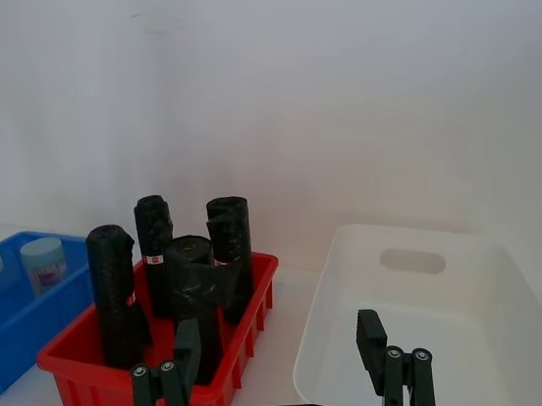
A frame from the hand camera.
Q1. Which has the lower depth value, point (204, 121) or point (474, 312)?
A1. point (474, 312)

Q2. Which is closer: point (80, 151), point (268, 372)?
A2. point (268, 372)

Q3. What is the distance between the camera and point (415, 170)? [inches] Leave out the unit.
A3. 20.2

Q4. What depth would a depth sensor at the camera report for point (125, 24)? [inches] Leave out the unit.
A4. 21.7

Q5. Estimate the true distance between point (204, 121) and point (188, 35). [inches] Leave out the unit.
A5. 4.6

